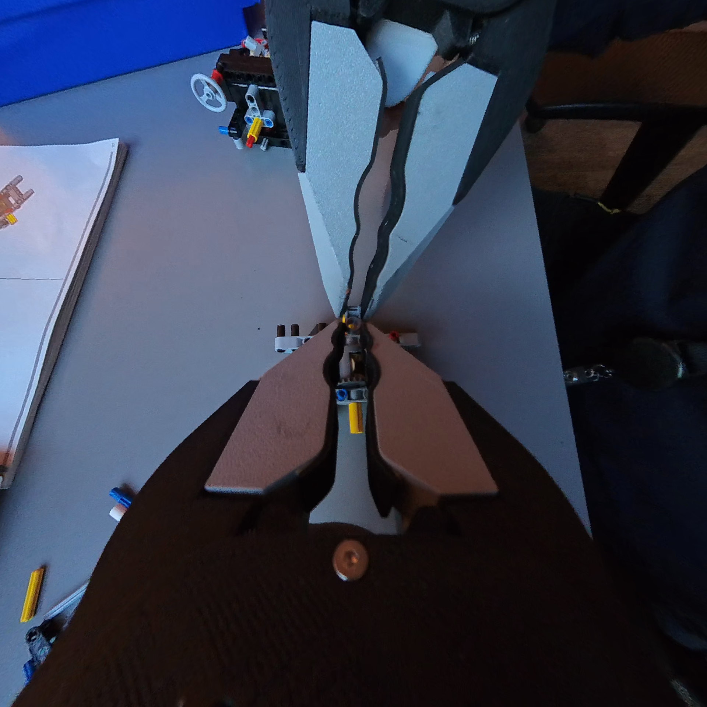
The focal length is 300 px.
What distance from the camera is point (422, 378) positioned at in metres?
0.097

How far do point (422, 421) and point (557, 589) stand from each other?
4.0 cm

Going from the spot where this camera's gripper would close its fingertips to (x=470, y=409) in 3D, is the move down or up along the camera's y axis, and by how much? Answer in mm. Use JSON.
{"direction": "down", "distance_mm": 31}

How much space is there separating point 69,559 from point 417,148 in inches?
10.69

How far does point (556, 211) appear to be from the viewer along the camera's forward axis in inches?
12.64

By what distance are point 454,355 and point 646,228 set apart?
0.521 ft

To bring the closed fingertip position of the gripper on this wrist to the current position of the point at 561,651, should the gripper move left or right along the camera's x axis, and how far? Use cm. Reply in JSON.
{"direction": "right", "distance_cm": 2.9}

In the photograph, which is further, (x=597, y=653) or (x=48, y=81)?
(x=48, y=81)

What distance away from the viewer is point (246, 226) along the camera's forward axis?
226 millimetres

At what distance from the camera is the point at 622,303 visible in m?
0.198

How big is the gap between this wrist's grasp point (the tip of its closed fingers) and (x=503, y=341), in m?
0.102

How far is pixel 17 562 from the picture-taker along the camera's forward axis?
0.551 ft

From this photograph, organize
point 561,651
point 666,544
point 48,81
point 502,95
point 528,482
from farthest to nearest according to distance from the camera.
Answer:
1. point 48,81
2. point 666,544
3. point 502,95
4. point 528,482
5. point 561,651

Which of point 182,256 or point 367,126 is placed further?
point 182,256

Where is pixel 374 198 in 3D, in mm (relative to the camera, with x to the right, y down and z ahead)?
(16, -118, 226)

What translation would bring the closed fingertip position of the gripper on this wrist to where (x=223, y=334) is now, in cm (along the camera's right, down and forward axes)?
(-8.8, 0.2, 4.9)

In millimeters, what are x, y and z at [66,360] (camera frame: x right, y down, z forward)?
(-196, 5, 203)

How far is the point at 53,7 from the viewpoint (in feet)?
0.765

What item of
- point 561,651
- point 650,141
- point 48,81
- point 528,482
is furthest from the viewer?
point 650,141

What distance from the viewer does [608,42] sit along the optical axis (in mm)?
211

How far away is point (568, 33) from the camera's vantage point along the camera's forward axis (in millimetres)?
197

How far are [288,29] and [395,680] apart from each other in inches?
6.06

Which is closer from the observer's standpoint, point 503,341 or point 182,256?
point 503,341

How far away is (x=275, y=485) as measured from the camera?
65 mm

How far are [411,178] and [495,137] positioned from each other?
0.033 m

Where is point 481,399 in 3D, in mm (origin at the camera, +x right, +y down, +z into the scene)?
(77, 28, 179)
